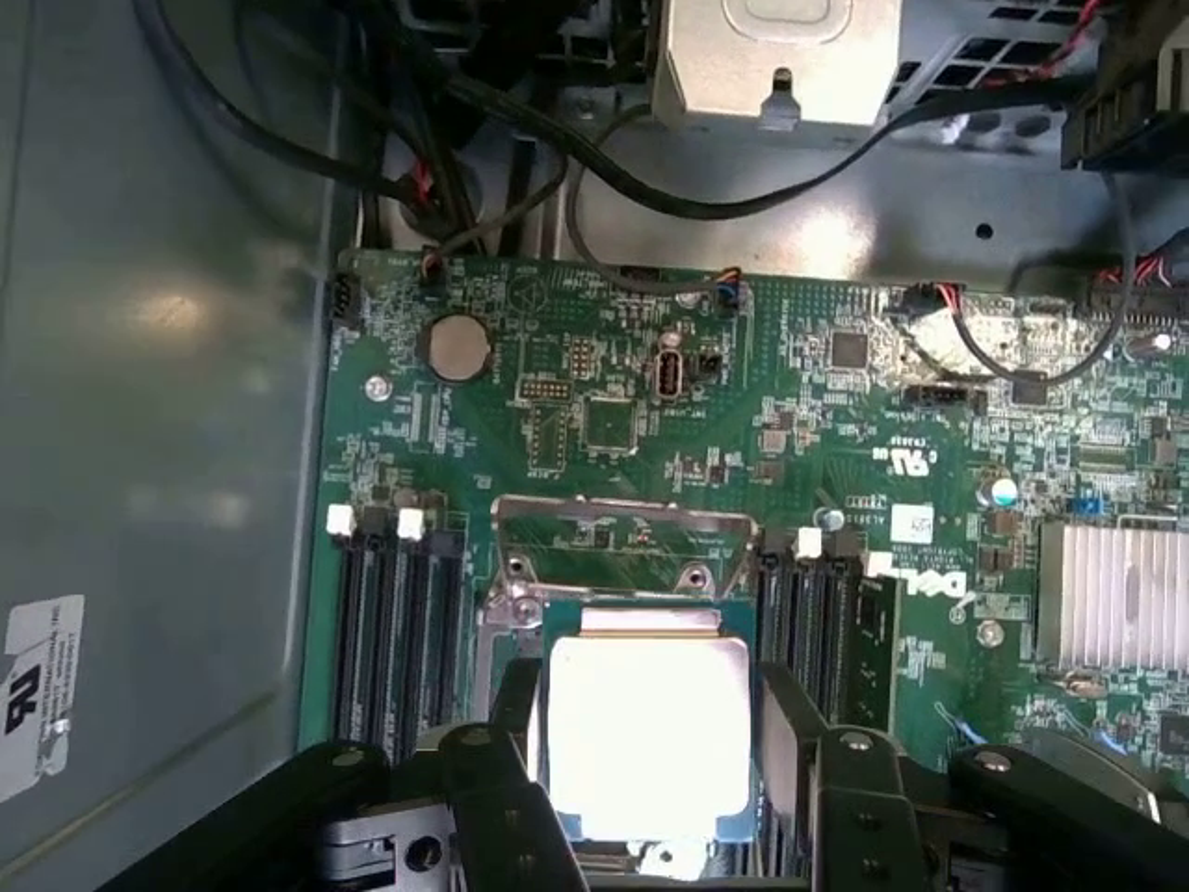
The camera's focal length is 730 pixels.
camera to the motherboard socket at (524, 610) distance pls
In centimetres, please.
22.1 cm
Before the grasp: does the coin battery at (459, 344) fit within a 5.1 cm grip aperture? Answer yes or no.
yes
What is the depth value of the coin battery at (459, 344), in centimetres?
22.5 cm
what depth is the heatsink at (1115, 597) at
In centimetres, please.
21.8 cm
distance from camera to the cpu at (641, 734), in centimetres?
14.1 cm
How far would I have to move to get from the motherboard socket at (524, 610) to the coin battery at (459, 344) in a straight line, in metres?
0.083 m
